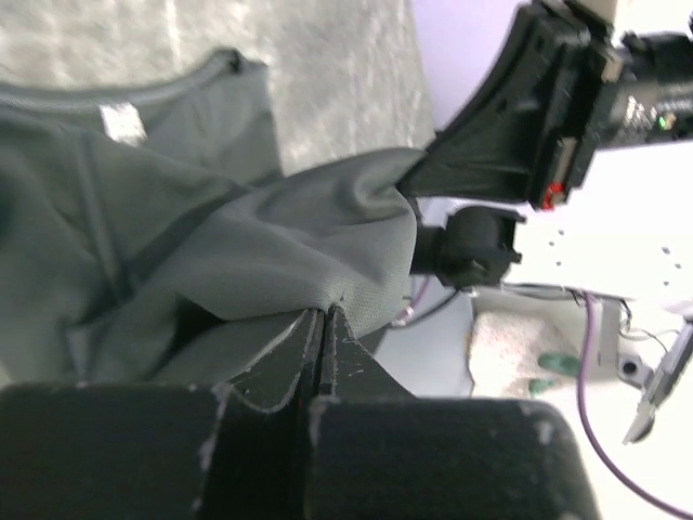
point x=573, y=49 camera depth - 0.197 m
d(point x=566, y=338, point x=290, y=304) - 0.917 m
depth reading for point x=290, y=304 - 0.163 m
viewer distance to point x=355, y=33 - 0.457 m
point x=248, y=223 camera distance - 0.216 m
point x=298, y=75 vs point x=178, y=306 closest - point x=178, y=306
